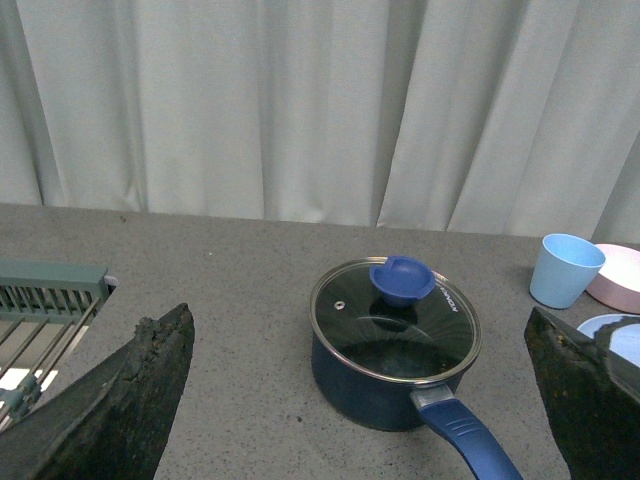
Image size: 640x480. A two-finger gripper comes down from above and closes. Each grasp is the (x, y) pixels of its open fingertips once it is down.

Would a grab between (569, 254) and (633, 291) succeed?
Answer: No

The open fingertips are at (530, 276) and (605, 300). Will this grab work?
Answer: No

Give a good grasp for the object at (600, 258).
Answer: [[532, 252], [602, 279]]

